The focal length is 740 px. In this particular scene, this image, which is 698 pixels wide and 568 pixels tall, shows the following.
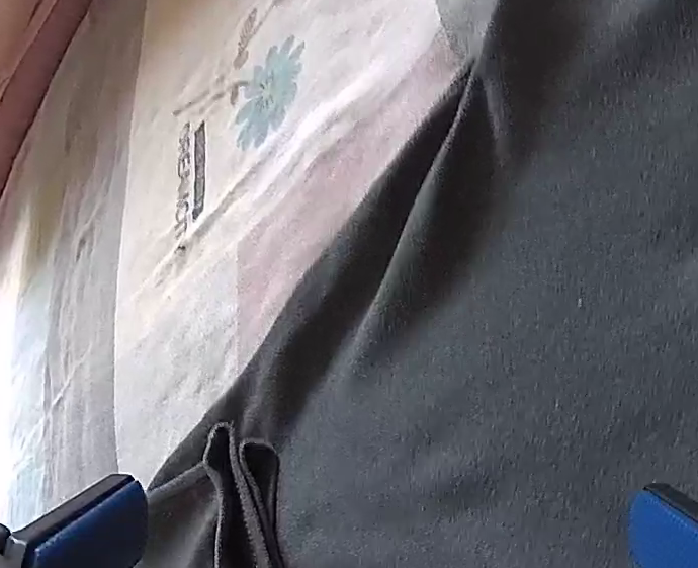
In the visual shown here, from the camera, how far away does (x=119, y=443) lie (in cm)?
47.9

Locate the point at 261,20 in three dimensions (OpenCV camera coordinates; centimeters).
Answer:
(-5.5, -16.3, 44.9)

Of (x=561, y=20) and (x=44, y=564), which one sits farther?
(x=561, y=20)

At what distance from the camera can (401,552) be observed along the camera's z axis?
8.40 inches

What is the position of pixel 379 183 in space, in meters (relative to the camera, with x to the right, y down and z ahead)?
(0.011, -0.035, 0.264)

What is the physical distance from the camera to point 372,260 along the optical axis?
26.3cm

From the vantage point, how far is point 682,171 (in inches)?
6.82

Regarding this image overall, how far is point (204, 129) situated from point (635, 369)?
368mm

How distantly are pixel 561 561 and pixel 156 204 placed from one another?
413 millimetres

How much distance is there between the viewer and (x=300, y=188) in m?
0.349

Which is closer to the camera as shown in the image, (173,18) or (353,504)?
(353,504)

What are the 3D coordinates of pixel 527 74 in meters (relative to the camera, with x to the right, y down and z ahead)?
(0.053, -0.063, 0.216)

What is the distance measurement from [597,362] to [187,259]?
30.8 centimetres

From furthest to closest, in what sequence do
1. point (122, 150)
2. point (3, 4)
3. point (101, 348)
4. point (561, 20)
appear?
point (3, 4) > point (122, 150) > point (101, 348) > point (561, 20)

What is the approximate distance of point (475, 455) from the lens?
0.671ft

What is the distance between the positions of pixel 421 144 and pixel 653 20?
0.091 m

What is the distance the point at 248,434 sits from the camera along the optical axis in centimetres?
30.9

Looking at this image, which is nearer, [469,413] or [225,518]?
[469,413]

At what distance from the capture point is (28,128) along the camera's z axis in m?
1.179

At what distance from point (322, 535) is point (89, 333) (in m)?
0.400

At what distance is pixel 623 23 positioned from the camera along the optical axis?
0.636 ft

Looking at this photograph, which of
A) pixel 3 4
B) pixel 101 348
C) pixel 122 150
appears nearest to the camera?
pixel 101 348

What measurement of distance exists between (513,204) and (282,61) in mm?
229
